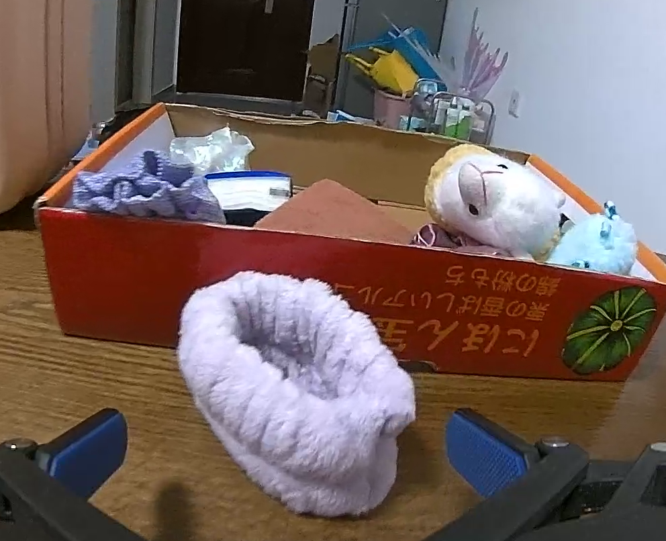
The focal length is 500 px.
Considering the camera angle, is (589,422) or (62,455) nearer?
(62,455)

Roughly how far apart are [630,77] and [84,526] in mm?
1252

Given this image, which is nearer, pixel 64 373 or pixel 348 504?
pixel 348 504

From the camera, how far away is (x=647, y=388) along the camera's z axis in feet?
0.854

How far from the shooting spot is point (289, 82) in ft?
14.385

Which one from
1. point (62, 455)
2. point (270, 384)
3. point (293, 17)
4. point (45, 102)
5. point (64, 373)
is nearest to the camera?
point (62, 455)

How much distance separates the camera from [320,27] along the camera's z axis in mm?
4142

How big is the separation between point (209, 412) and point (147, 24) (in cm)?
391.0

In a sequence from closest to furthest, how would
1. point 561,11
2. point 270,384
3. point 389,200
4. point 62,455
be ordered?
point 62,455, point 270,384, point 389,200, point 561,11

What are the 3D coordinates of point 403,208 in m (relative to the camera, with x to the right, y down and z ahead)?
(0.062, -0.055, 0.438)

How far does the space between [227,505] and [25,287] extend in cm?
18.3

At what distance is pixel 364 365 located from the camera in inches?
6.64

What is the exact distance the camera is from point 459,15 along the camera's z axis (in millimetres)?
2292

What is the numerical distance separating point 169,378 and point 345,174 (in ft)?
0.860

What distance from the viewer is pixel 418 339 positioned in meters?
0.233

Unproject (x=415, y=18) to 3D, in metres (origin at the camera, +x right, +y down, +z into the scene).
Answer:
(0.489, -1.416, 2.555)

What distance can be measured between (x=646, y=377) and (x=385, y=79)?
233.0cm

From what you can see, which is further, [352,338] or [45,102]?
[45,102]

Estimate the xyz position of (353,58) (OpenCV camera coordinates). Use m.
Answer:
(0.123, -1.118, 2.484)

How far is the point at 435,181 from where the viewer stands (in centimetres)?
29.5

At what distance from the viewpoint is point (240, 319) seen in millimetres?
190

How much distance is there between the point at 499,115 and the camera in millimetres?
1763

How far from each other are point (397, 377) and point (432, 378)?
87mm
